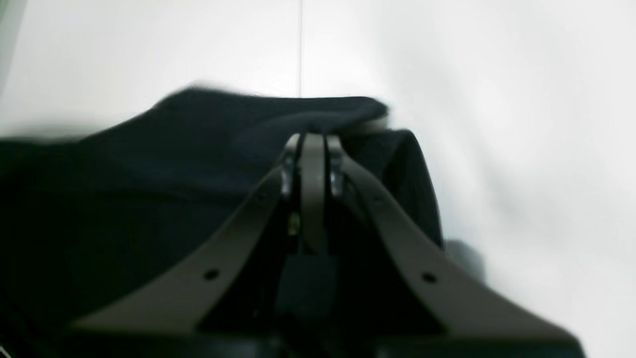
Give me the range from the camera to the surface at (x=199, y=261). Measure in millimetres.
62 millimetres

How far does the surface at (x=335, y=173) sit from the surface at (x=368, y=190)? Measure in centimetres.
1.5 centimetres

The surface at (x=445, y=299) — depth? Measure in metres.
0.052 metres

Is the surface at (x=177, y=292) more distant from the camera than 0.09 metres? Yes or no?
No

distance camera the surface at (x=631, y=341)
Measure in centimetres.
16.9 centimetres

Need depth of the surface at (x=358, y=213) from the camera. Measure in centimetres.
8.3 centimetres

